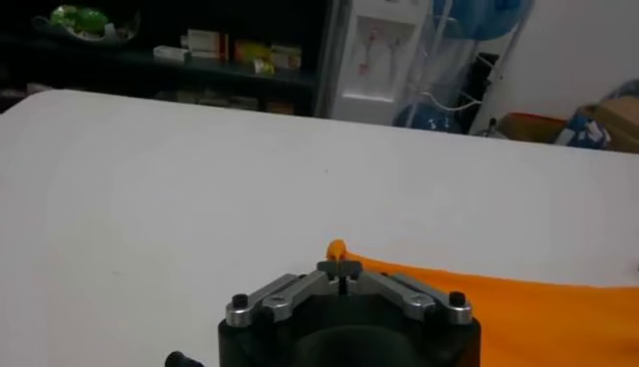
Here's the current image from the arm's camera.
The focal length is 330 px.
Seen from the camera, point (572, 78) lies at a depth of 1848 millimeters.
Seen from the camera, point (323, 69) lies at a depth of 1543 millimeters.
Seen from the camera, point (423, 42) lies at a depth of 1667 millimeters.
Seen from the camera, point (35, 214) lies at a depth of 242 millimeters.
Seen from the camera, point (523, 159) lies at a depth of 449 millimeters.
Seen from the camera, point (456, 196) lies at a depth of 351 millimeters.
